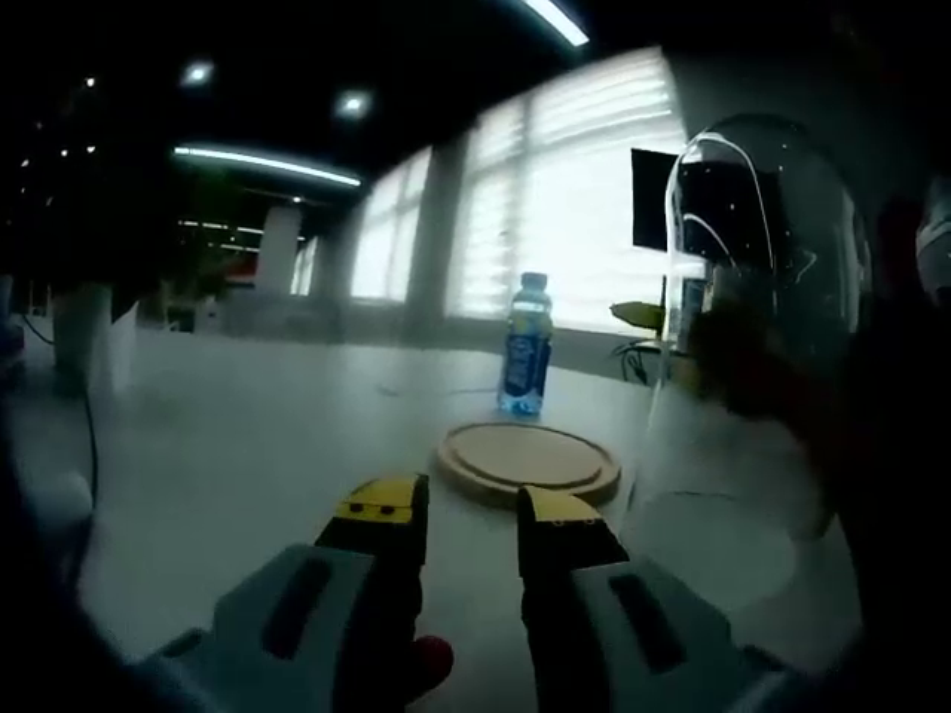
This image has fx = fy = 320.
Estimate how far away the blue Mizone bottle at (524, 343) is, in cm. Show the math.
True span ~ 6.8 cm
Edge pixels: (504, 341), (550, 347)
Span in the image = sqrt((550 - 504)**2 + (347 - 341)**2) = 46 px
Distance = focal length * true span / span in the image = 320 * 6.8 / 46 = 47.3 cm
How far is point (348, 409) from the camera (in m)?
0.376
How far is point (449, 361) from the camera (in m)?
1.002
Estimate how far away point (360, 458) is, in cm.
24.6
